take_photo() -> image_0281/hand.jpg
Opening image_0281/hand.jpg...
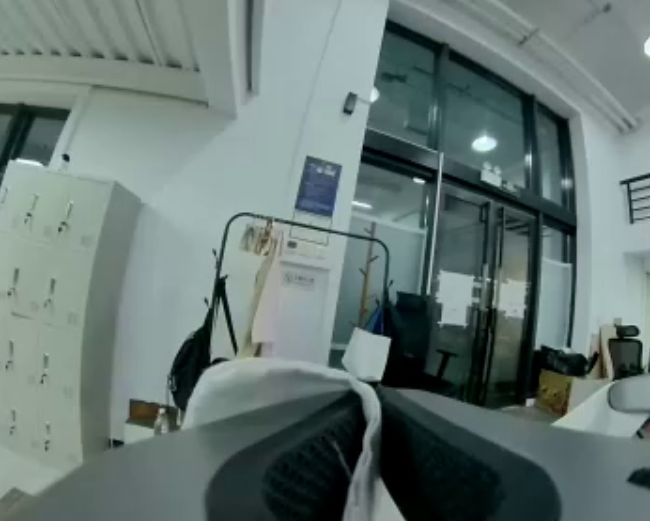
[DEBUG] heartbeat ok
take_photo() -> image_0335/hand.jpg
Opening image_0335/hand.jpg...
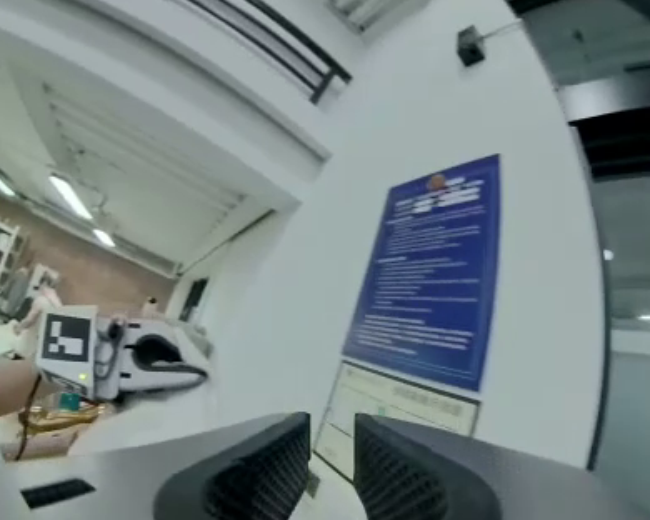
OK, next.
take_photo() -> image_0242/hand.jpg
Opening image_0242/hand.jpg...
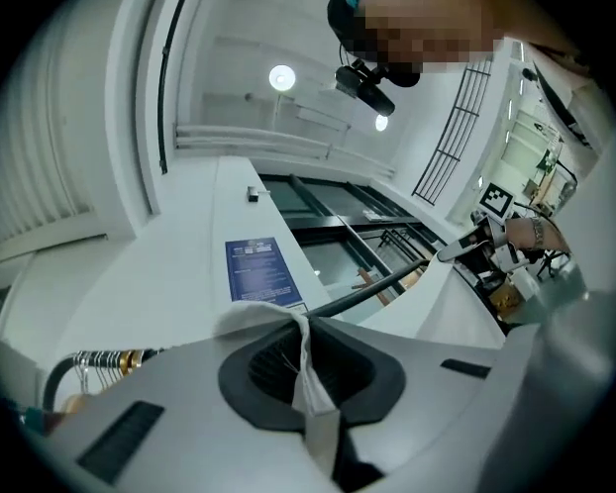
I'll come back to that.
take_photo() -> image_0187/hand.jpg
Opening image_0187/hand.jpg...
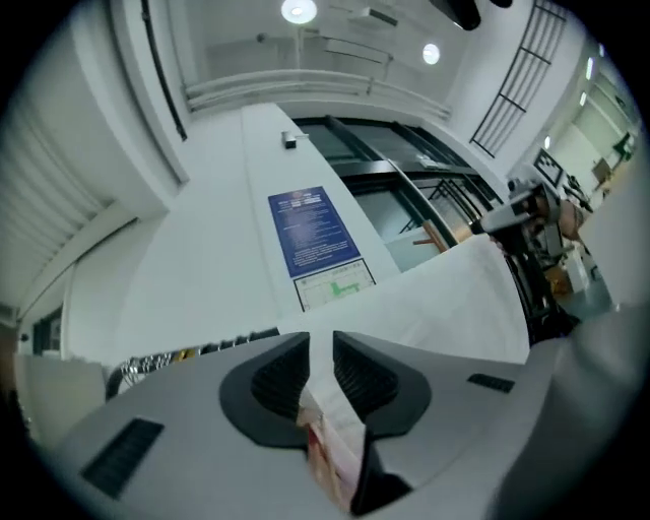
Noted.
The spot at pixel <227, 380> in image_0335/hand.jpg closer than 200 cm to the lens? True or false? true
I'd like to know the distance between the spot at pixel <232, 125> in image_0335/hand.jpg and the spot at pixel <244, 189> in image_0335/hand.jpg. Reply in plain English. It's about 33 cm.
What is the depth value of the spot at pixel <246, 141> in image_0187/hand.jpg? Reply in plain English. Approximately 104 cm.
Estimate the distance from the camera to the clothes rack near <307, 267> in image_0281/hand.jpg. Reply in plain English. I'd say 219 cm.
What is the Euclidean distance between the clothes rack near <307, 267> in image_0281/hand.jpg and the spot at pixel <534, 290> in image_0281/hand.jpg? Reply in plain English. Close to 298 cm.
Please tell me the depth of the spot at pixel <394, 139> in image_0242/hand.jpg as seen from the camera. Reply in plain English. 403 cm, roughly.
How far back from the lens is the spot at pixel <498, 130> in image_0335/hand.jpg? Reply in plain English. Close to 47 cm.
